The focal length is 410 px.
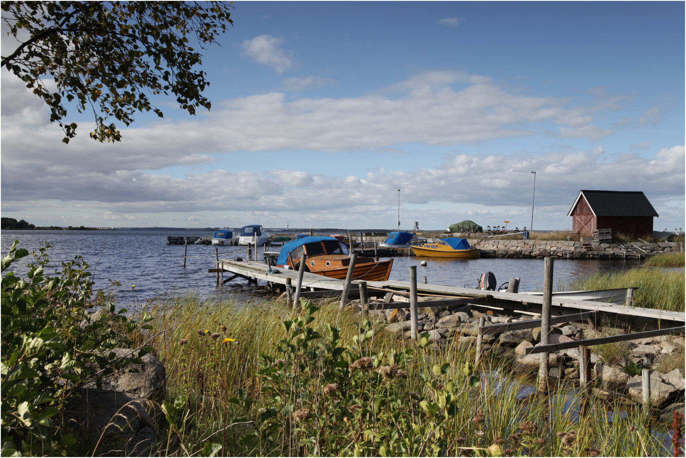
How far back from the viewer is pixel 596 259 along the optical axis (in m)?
39.6

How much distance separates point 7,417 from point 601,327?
1055 cm

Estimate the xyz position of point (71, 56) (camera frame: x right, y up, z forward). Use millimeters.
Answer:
(-3407, 2171, 5125)

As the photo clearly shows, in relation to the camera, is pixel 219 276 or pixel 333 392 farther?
pixel 219 276

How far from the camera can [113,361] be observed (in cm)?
290

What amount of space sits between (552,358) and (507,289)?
18.3ft

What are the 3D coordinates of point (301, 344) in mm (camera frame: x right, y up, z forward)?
(-257, -719, 2539)

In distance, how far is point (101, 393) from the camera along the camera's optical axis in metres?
3.02

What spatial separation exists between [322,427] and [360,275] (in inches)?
578

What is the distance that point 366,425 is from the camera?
2.43 metres

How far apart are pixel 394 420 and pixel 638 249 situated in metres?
48.0

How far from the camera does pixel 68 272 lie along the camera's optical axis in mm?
3727

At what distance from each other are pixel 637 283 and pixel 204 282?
66.5ft

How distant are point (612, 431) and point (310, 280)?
1189 centimetres

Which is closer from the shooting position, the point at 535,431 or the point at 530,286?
the point at 535,431

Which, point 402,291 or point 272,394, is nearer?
point 272,394

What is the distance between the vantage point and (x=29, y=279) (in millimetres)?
3430

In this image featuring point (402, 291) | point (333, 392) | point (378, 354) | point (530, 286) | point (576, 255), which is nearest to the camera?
point (333, 392)

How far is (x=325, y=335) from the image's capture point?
511 centimetres

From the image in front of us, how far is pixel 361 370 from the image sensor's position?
95.2 inches

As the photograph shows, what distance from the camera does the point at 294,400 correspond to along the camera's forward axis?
102 inches

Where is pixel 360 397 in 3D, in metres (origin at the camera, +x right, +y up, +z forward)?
(0.11, -1.05, 2.56)

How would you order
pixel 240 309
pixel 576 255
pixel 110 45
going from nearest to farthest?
pixel 110 45 < pixel 240 309 < pixel 576 255
